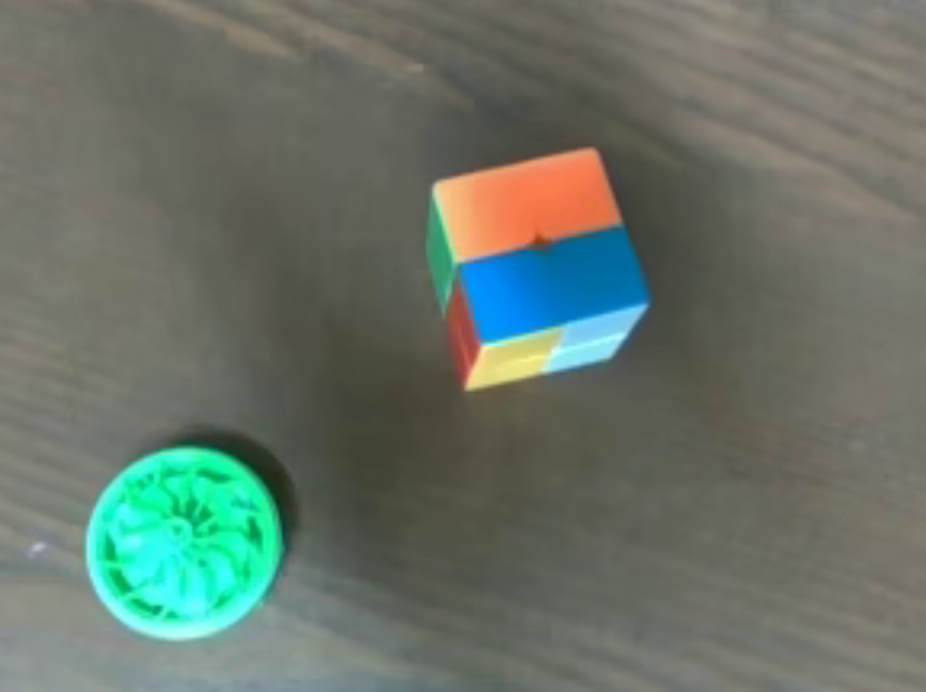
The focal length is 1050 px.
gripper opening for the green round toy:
51 mm
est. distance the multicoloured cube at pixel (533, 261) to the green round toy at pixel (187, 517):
117 mm
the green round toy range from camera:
283 mm
